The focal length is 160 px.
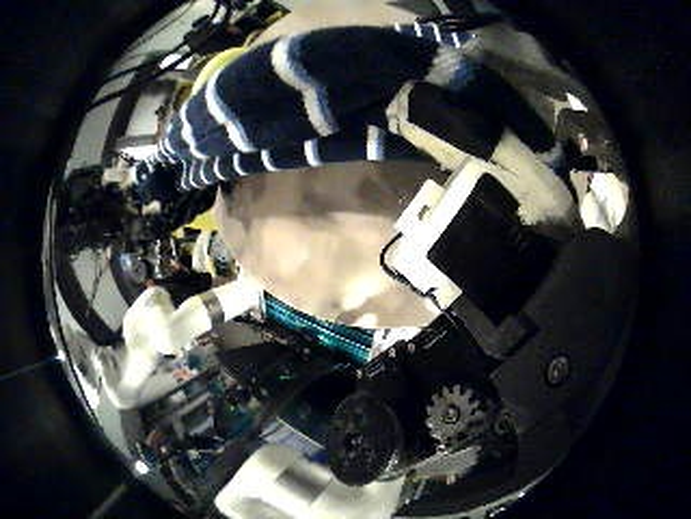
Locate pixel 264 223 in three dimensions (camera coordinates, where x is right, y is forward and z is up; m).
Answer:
(-0.142, 0.287, 0.059)

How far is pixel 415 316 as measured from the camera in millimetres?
192

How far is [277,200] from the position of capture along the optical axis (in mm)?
259

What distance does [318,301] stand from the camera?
0.864 ft

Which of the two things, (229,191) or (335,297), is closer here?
(335,297)

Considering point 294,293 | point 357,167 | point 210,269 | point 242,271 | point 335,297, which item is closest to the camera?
point 357,167

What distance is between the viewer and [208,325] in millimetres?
309

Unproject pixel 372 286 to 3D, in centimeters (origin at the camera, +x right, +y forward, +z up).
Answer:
(4.3, 21.2, -4.2)

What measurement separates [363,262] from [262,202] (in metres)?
0.22

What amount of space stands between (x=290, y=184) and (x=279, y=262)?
138mm

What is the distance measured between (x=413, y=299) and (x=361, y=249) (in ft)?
0.30

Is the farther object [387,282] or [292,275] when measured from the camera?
[292,275]

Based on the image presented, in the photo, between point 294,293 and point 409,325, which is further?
point 294,293

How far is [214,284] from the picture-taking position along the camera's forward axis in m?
1.21

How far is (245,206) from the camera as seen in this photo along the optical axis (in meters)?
0.31

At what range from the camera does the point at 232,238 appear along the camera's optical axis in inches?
14.14

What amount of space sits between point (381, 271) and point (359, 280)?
34mm

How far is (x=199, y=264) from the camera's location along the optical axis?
3.888 feet

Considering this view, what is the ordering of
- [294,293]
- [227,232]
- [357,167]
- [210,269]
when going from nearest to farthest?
[357,167], [294,293], [227,232], [210,269]

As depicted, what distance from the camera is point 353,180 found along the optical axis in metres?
0.19

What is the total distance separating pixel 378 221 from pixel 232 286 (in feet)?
1.41

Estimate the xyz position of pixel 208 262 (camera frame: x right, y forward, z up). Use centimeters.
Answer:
(-119.9, 122.8, -6.9)

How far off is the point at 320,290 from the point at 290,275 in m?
0.07
